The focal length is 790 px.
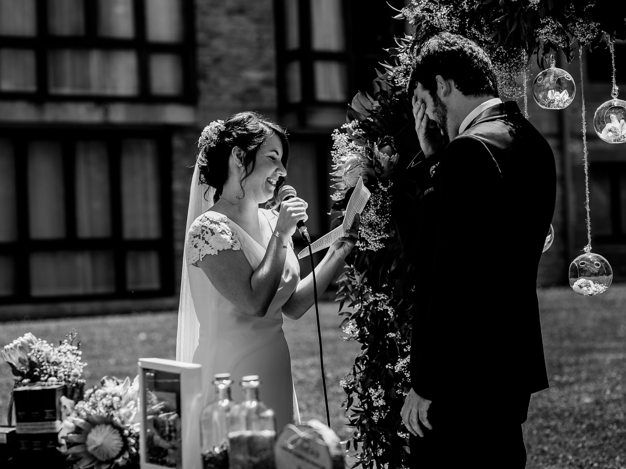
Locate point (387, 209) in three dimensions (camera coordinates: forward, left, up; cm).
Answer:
(344, -32, 11)

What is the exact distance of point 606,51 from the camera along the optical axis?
15.0ft

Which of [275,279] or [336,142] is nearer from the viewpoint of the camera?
[275,279]

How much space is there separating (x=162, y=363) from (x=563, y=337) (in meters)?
8.87

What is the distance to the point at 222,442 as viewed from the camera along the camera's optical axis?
2.16 meters

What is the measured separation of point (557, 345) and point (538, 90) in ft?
22.6

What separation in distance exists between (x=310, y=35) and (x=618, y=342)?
8.62 m

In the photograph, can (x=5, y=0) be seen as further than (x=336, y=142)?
Yes

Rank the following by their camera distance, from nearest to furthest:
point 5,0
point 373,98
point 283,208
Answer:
point 283,208 < point 373,98 < point 5,0

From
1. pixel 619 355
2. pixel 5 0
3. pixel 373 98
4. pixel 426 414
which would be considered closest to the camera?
pixel 426 414

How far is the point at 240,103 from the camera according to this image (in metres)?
15.3

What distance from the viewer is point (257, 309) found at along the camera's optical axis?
10.1 ft

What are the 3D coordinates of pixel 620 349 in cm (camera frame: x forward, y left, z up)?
(959, -371, -139)

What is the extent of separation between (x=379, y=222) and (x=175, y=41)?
12.4 metres

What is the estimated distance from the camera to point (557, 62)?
15392 millimetres

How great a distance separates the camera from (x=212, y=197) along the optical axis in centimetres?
366

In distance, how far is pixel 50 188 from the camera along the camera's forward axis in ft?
46.8

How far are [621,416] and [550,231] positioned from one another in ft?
12.3

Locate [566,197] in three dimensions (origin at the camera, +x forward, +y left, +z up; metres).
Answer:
(17.42, -5.57, 0.81)

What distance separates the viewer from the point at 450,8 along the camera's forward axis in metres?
3.46

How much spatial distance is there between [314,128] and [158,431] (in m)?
13.3

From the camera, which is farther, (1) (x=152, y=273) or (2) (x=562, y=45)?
(1) (x=152, y=273)

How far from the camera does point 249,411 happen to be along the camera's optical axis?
80.4 inches
